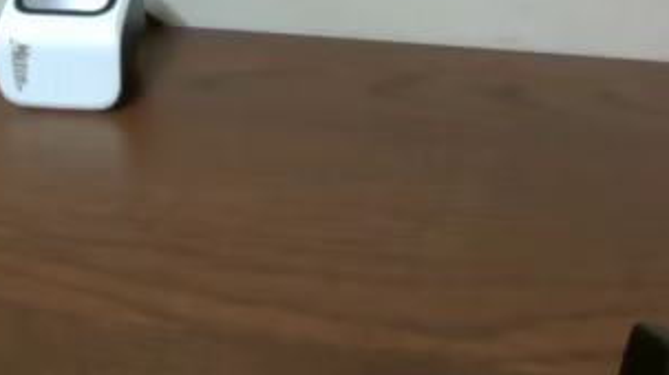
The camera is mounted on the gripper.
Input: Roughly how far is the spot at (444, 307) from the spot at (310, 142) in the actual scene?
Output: 16.1 cm.
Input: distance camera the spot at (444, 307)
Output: 35.9 cm.
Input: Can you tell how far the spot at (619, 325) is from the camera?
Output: 36.0 cm.
